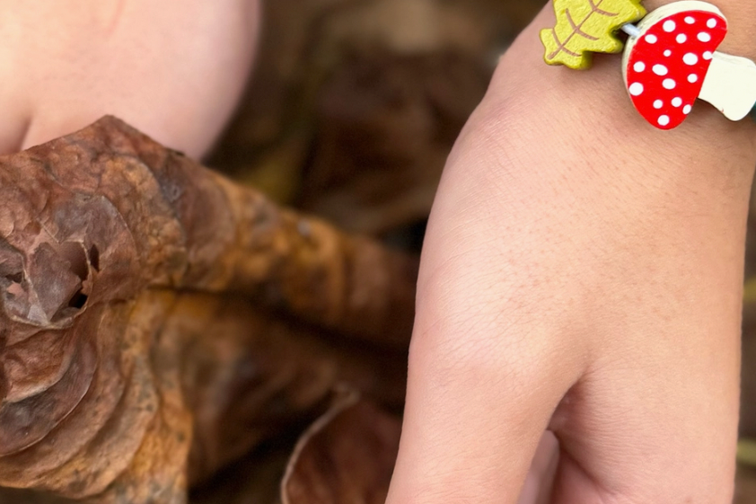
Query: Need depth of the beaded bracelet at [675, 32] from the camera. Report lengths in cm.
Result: The distance between the lens and the beaded bracelet at [675, 32] is 28.6 centimeters.
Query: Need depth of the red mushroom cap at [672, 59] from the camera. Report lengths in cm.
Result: The distance between the lens and the red mushroom cap at [672, 59] is 28.5 centimeters.
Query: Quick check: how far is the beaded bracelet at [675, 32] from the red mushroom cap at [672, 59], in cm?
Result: Going straight from the beaded bracelet at [675, 32] to the red mushroom cap at [672, 59] covers 0.5 centimeters.
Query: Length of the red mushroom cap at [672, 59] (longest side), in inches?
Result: A ruler laid along the red mushroom cap at [672, 59] would read about 0.9 inches.
